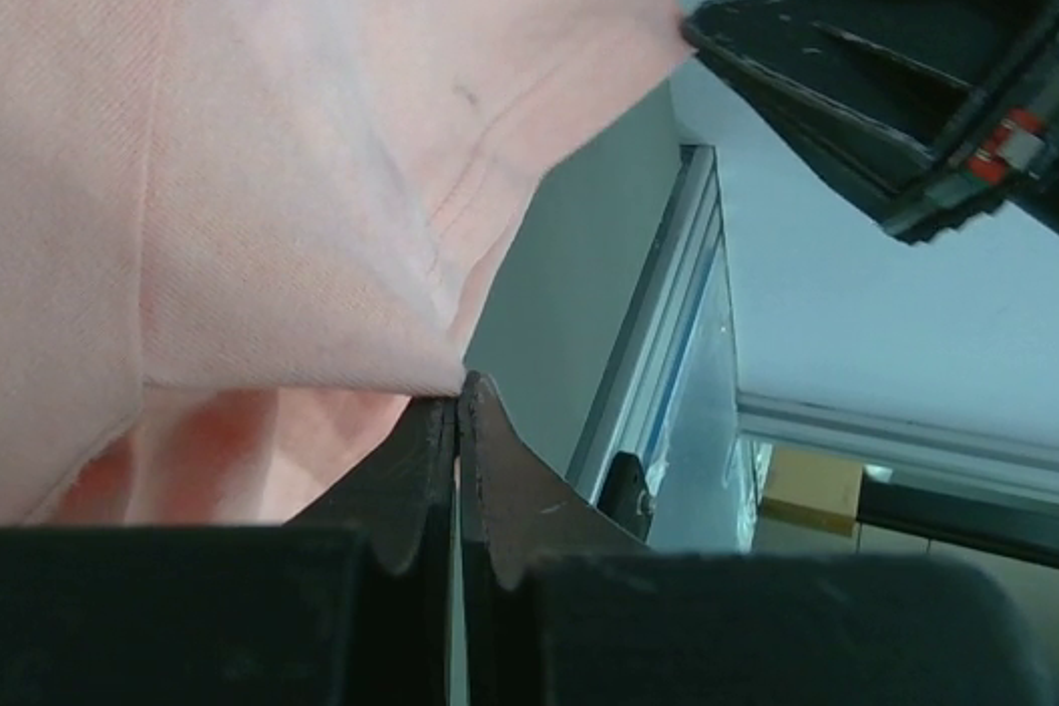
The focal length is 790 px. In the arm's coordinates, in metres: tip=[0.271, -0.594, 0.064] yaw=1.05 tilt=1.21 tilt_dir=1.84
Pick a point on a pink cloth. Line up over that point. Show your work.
Pink cloth: at (193, 99)
Where the gripper would land: (330, 373)
Error right in the picture ~ -0.038 m
Error up in the picture ~ 0.053 m
Picture right, in the arm's axes = (cos(yaw), sin(yaw)) = (cos(1.05), sin(1.05)) = (0.498, 0.867)
Picture up, in the arm's axes = (-sin(yaw), cos(yaw)) = (-0.867, 0.498)
Move = error right * picture right + error up * picture up = -0.038 * (0.498, 0.867) + 0.053 * (-0.867, 0.498) = (-0.065, -0.007) m
Goal = tip + move = (0.271, -0.594) + (-0.065, -0.007) = (0.206, -0.601) m
Distance to move = sqrt((-0.065)**2 + (-0.007)**2) = 0.065 m
Lined up already (within 0.02 m)? 0.065 >= 0.02, so no
